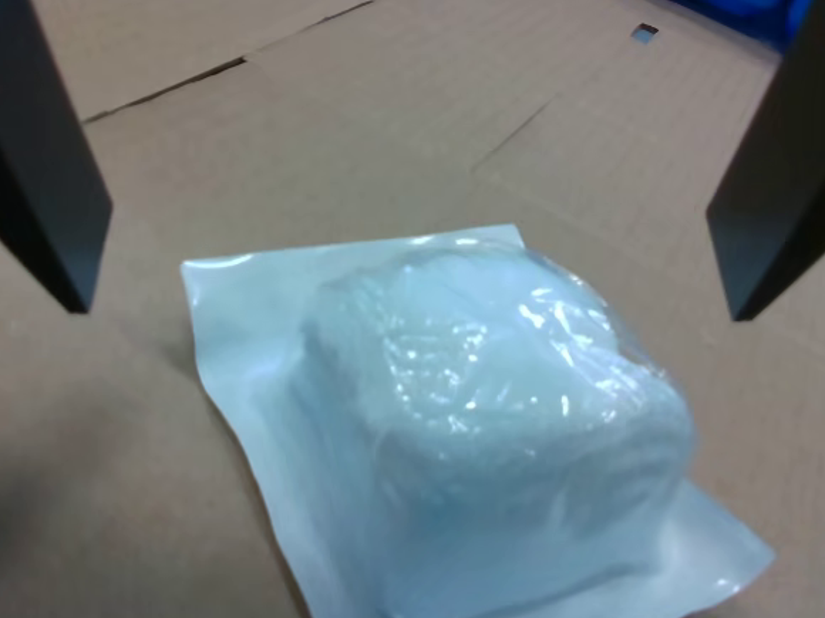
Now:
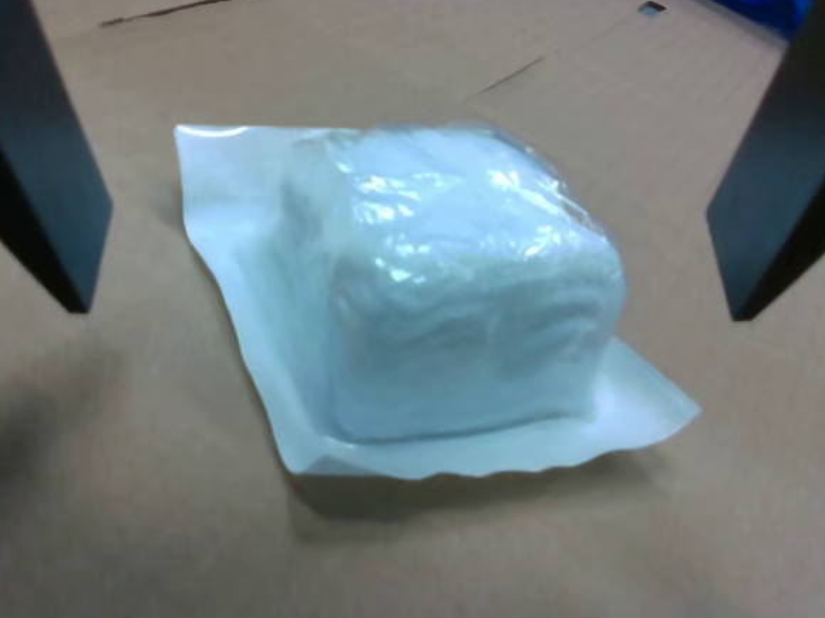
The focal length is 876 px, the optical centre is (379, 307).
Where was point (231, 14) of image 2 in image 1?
[220, 93]
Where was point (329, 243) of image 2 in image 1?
[370, 416]
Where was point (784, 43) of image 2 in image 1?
[778, 57]
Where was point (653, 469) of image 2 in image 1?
[724, 614]
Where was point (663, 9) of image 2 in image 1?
[656, 31]
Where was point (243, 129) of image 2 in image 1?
[252, 256]
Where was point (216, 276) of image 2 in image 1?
[238, 433]
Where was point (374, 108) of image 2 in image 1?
[381, 190]
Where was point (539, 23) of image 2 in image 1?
[536, 64]
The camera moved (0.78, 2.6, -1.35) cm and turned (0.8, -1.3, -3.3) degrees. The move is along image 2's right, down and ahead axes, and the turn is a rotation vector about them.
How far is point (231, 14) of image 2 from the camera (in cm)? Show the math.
Same point in image 1: (220, 93)
Lens distortion: small
With the camera's turn undone = (220, 93) rotated by (-0.8, 1.3, 3.3) degrees = (253, 99)
Shift in y = 99 - 14 = 85 px
Pixels from centre = 99 - 307 = -208 px
Depth = (focal length * move down - pixels from centre * move ahead) / shift = (876 * 2.6 - (-208) * (-1.35)) / 85 = (2277.6 - 280.8) / 85 = 1996.8 / 85 = 23.5 cm
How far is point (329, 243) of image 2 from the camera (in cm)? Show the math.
Same point in image 1: (370, 416)
Lens distortion: small
With the camera's turn undone = (370, 416) rotated by (-0.8, 1.3, 3.3) degrees = (383, 428)
Shift in y = 428 - 243 = 185 px
Pixels from centre = 428 - 307 = 121 px
Depth = (focal length * move down - pixels from centre * move ahead) / shift = (876 * 2.6 - 121 * (-1.35)) / 185 = (2277.6 - (-163.35)) / 185 = 2440.95 / 185 = 13.2 cm
